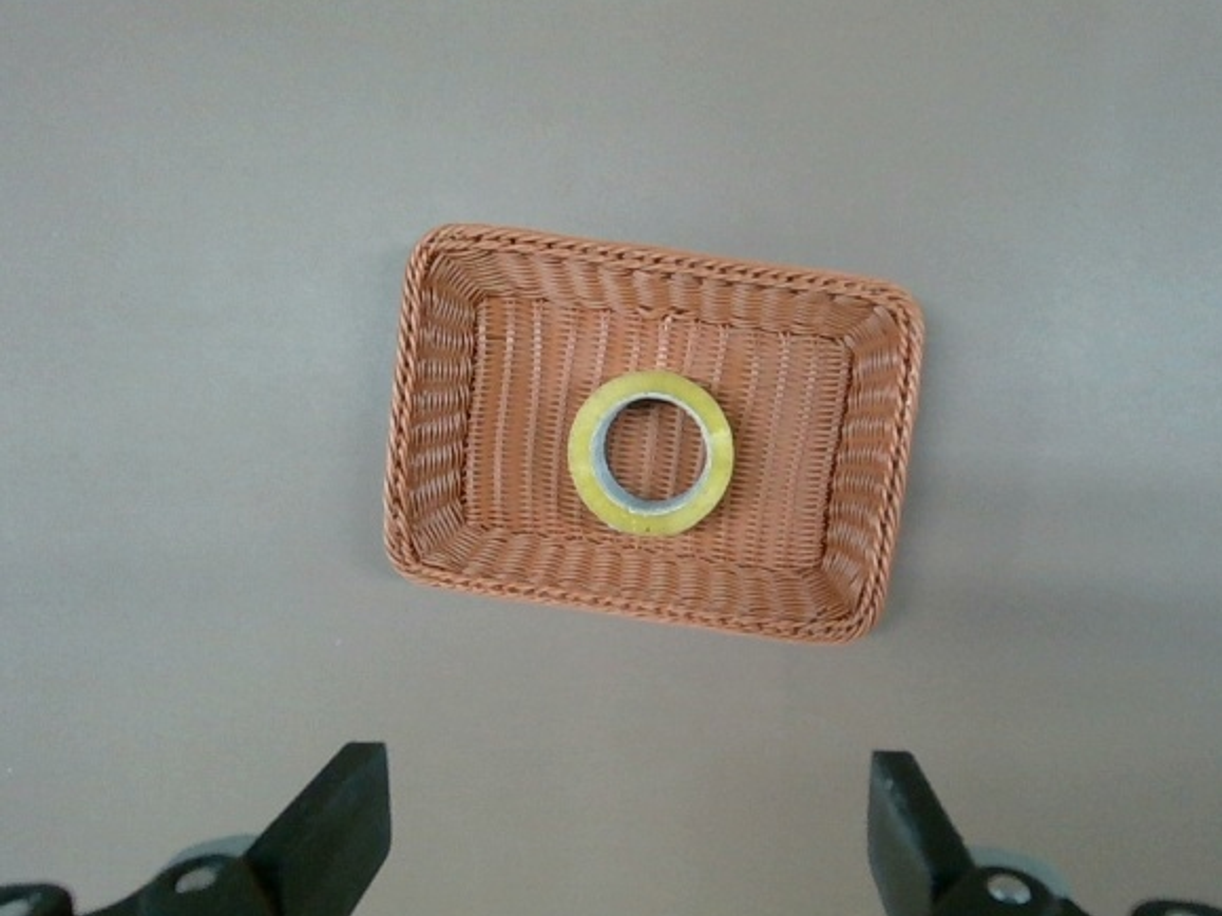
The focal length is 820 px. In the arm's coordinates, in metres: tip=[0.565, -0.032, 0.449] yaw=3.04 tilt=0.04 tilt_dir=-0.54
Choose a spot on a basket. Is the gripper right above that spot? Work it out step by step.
Basket: pixel (636, 245)
Where the gripper would land: (692, 527)
Offset right in the image ~ -0.031 m
Offset up in the image ~ 0.194 m
Image right, in the arm's axes = (cos(yaw), sin(yaw)) = (cos(3.04), sin(3.04)) = (-0.995, 0.101)
Image up, in the arm's axes = (-sin(yaw), cos(yaw)) = (-0.101, -0.995)
Move = offset right * image right + offset up * image up = -0.031 * (-0.995, 0.101) + 0.194 * (-0.101, -0.995) = (0.011, -0.196) m
Target = tip + move = (0.565, -0.032) + (0.011, -0.196) = (0.576, -0.228) m
Distance to move = sqrt(0.011**2 + (-0.196)**2) = 0.196 m
Lined up (within 0.02 m)? 0.196 >= 0.02, so no
